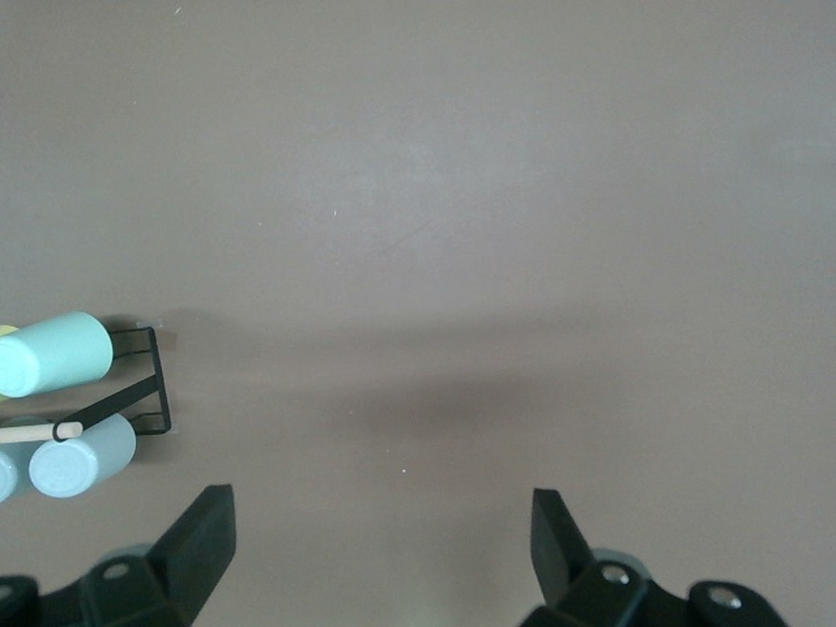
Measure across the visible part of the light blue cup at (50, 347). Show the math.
Actual size: about 6.5 cm
Opposite edges: (45, 322), (60, 388)
Size in pixels = sqrt((60 - 45)^2 + (388 - 322)^2) = 68 px
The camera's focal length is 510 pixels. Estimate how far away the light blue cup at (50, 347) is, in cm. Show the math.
Distance from the camera = focal length * actual size / size in pixels = 510 * 6.5 / 68 = 48.8 cm
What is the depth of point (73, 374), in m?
0.485
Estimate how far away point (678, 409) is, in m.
0.618
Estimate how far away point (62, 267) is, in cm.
58.8
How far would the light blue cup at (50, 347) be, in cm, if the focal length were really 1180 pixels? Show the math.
Distance from the camera = focal length * actual size / size in pixels = 1180 * 6.5 / 68 = 112.8 cm
